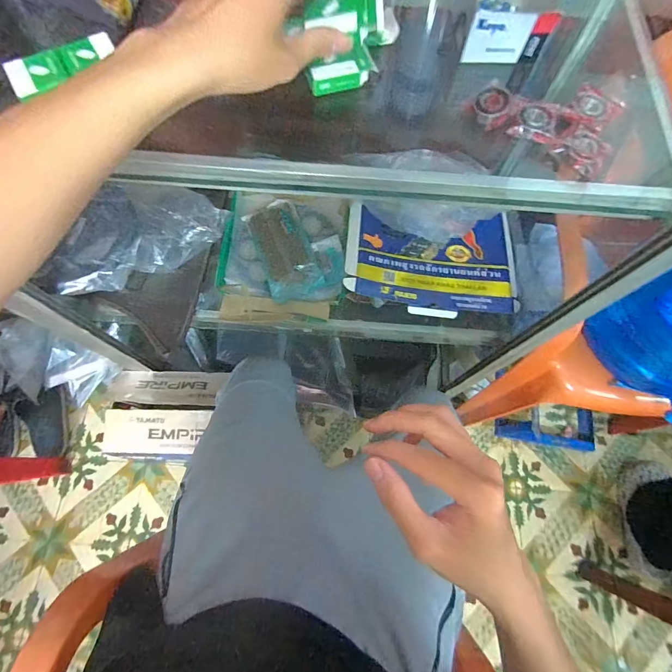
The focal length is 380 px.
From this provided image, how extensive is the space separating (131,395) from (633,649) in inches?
49.66

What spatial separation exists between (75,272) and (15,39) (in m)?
0.313

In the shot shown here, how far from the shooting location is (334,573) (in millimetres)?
450

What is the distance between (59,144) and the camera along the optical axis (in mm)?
225

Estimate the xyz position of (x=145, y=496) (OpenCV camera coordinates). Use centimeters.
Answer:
(-48.1, 40.4, 95.2)

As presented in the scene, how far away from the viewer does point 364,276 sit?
2.102 feet

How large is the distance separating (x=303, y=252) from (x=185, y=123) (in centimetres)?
36.6

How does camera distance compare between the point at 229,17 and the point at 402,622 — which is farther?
the point at 402,622

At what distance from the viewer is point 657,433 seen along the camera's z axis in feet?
3.371

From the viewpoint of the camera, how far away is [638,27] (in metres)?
0.407

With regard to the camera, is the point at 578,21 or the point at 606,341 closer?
the point at 578,21

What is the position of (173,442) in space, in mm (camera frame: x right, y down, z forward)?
(-356, 233, 827)

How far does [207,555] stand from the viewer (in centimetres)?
44.9

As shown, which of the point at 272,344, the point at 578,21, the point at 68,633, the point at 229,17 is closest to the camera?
the point at 229,17

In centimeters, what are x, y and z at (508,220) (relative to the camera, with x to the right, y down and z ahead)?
(32.1, -21.5, 70.1)

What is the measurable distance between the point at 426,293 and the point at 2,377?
104.8 cm

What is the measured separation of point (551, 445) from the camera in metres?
1.014

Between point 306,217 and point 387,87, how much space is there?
0.259 m

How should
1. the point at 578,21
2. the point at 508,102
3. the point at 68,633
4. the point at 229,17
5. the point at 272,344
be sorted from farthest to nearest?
the point at 272,344 > the point at 578,21 > the point at 68,633 > the point at 508,102 > the point at 229,17

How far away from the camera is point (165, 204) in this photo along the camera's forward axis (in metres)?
0.657

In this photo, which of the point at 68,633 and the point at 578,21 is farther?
the point at 578,21

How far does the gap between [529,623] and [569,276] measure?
0.455 m

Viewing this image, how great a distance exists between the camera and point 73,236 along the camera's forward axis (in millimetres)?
602
